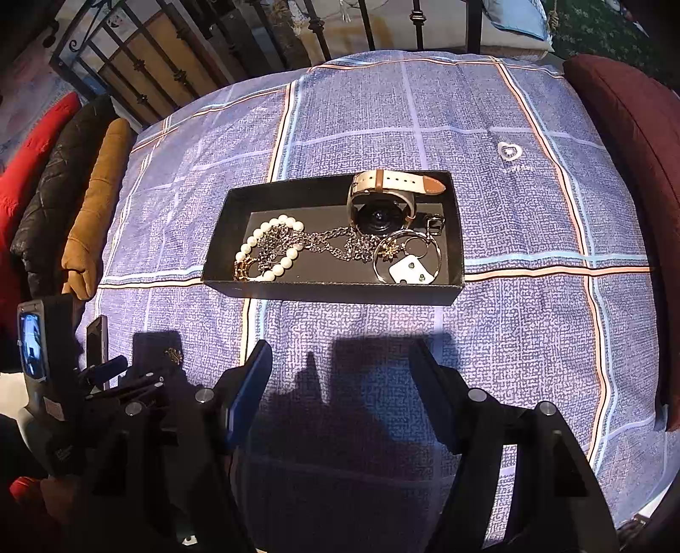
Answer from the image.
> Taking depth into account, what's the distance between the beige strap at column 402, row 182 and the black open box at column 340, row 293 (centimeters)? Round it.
Around 9 centimeters.
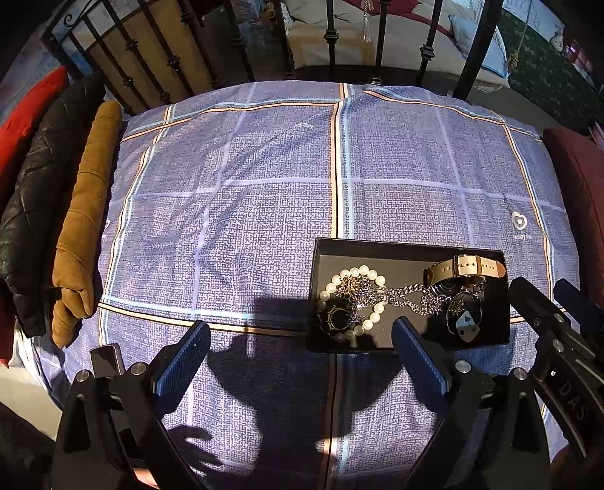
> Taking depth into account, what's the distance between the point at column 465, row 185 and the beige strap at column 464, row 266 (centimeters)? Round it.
Around 15 centimeters.
